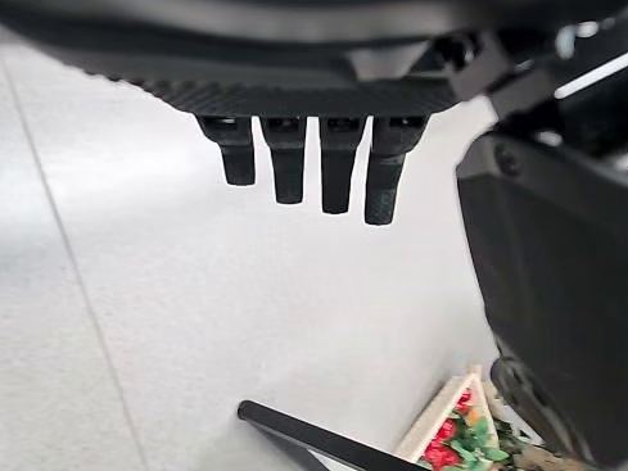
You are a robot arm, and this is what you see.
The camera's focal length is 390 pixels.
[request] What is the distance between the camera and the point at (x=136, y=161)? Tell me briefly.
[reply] Roughly 583 millimetres.
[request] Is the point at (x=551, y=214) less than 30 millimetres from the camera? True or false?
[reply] False
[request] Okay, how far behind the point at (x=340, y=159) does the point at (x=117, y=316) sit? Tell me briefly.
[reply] by 407 millimetres
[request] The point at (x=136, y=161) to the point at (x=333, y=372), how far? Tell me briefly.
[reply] Best guess: 641 millimetres.
